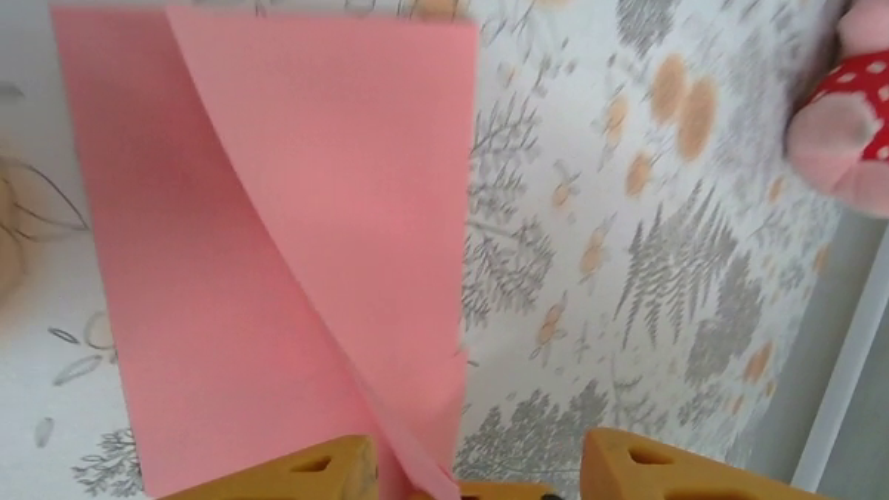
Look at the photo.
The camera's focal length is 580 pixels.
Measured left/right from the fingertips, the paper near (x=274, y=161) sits 4.5 cm left.
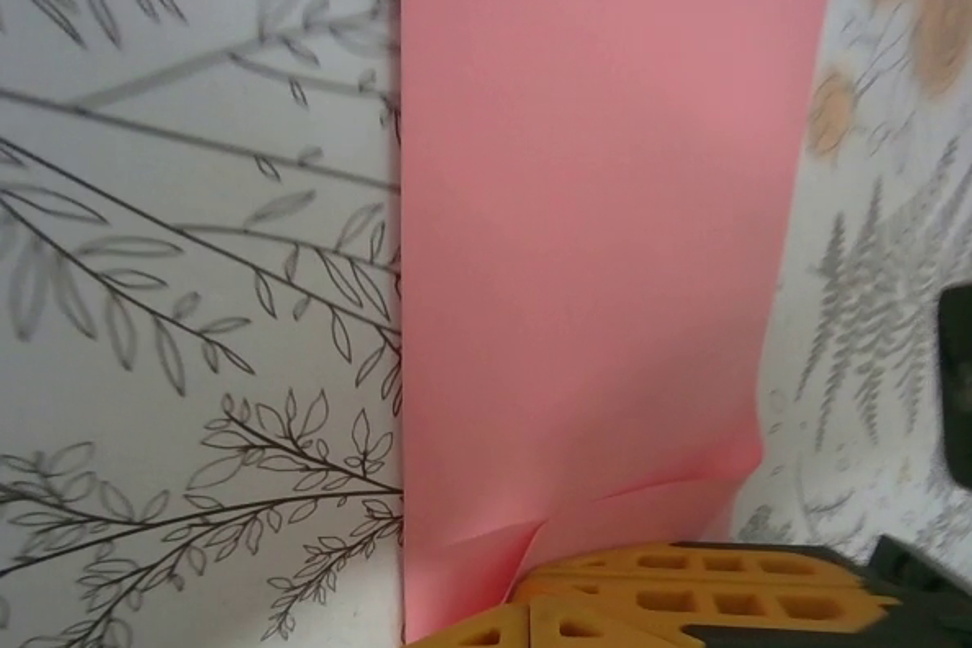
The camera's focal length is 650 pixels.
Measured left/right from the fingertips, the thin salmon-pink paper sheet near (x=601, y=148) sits 1.1 cm right.
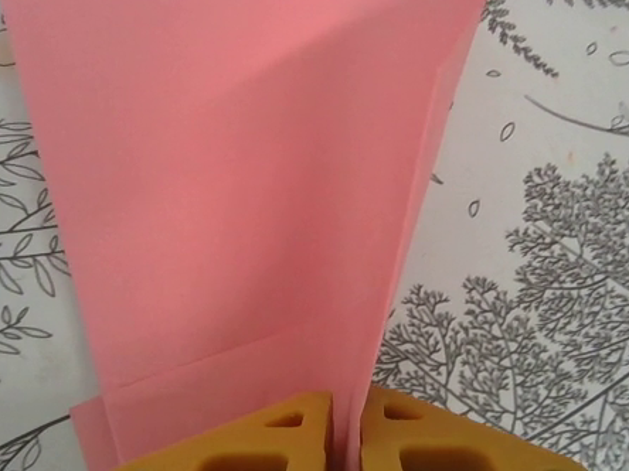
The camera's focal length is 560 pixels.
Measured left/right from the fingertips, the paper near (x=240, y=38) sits 2.1 cm left.
